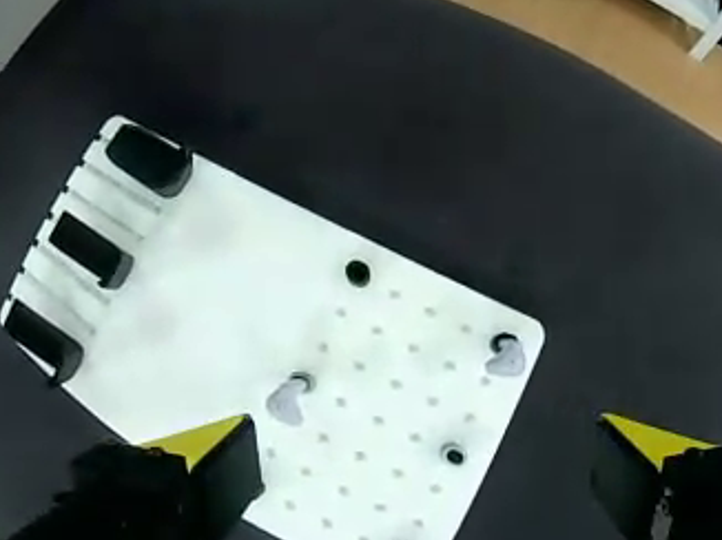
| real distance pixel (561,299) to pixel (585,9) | 141.5 cm |
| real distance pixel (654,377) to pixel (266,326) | 21.0 cm |
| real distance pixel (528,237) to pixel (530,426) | 10.1 cm |
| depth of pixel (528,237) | 24.1 cm |
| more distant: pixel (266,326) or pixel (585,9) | pixel (585,9) |
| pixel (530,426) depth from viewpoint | 21.7 cm |
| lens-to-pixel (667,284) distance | 23.0 cm |
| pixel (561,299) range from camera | 23.2 cm |
